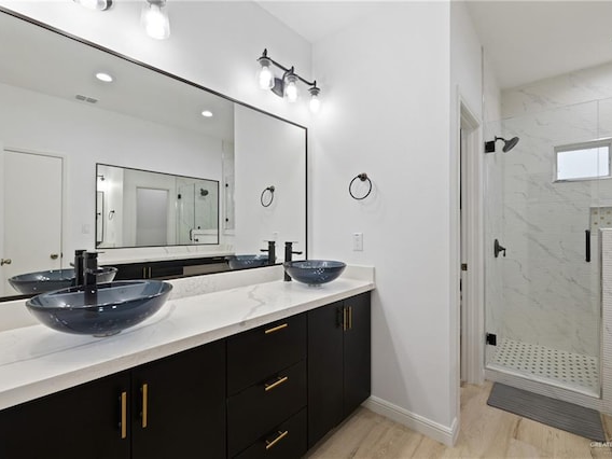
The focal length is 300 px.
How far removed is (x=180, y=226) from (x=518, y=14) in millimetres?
2709

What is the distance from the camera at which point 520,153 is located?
9.16 ft

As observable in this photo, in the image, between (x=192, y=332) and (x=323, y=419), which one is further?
(x=323, y=419)

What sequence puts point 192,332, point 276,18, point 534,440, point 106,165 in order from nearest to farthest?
point 192,332, point 106,165, point 534,440, point 276,18

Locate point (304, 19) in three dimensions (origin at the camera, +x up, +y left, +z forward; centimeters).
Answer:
(152, 1, 220)

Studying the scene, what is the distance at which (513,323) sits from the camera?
114 inches

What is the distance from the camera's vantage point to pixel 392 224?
77.9 inches

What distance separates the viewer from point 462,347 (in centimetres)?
247

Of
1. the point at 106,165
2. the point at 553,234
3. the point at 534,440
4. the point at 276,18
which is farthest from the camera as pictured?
the point at 553,234

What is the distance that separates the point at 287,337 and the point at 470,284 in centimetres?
171

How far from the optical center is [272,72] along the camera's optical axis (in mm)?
2063

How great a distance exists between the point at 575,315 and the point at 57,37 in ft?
13.0

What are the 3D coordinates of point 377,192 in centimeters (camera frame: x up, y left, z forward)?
(25, -49, 206)

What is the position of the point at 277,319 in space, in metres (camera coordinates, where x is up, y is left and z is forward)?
(-0.42, 0.13, 1.40)

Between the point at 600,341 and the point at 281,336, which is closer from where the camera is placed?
the point at 281,336

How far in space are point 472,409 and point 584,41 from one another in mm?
3004

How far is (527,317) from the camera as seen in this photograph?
2.91 m

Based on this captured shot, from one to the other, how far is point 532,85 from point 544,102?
227 millimetres

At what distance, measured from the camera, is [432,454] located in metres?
1.68

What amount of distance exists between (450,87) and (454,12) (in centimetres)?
48

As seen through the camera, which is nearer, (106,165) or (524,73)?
(106,165)

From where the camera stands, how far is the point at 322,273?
72.8 inches

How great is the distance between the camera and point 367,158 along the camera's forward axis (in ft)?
6.93
